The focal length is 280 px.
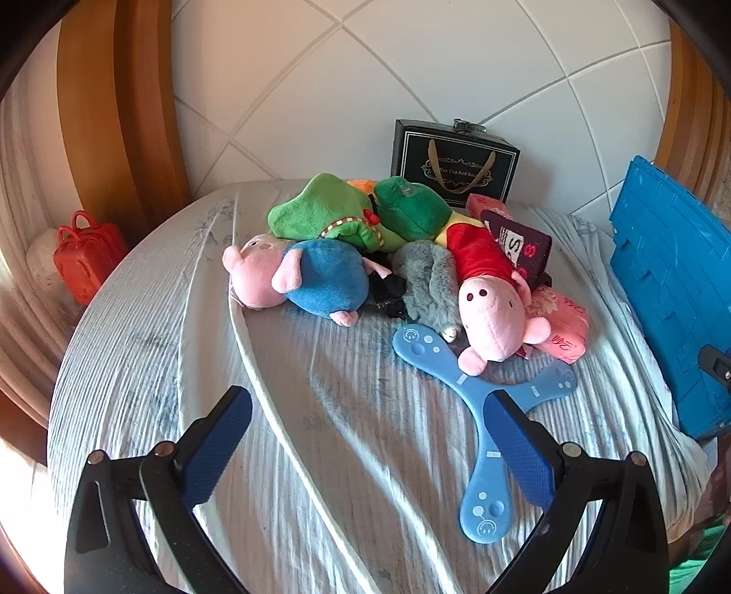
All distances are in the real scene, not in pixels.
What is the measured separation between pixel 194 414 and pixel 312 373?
0.473 feet

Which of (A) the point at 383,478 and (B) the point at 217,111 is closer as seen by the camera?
(A) the point at 383,478

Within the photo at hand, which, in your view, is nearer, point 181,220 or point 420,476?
point 420,476

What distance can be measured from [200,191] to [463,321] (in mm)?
788

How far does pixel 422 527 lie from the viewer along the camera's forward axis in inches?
7.44

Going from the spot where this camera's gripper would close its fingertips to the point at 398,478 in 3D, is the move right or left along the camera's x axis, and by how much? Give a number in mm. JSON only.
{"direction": "right", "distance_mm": 31}

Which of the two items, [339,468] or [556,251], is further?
[556,251]

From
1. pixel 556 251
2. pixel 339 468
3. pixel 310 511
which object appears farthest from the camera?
pixel 556 251

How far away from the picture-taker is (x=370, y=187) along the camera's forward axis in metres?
0.376

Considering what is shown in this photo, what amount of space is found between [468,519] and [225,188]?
84.9 cm

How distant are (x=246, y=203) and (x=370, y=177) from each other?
1.074ft

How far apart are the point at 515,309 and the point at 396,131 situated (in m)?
0.469

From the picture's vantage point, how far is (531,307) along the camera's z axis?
0.302m

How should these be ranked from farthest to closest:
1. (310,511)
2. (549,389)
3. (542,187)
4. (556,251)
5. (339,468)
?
1. (542,187)
2. (556,251)
3. (549,389)
4. (339,468)
5. (310,511)

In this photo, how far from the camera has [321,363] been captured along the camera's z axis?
30.8cm

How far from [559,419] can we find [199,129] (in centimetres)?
94.3

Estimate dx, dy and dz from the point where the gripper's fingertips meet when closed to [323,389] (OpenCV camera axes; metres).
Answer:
(-0.043, 0.051, 0.156)

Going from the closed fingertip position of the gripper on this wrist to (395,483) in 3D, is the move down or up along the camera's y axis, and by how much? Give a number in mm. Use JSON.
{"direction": "down", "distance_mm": 126}

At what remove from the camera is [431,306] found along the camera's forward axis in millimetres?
321

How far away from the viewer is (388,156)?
64.8 centimetres

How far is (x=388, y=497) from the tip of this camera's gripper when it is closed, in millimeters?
159

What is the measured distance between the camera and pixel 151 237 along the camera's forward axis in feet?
1.627

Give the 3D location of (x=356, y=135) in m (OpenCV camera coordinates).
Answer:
(-0.022, -0.436, 0.619)

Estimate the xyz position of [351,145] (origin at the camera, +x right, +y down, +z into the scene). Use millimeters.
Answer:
(-35, -414, 638)

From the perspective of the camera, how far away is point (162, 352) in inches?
11.87

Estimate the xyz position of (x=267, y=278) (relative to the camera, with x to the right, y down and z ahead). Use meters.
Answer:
(-0.116, -0.035, 0.320)

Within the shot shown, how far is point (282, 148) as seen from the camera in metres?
0.625
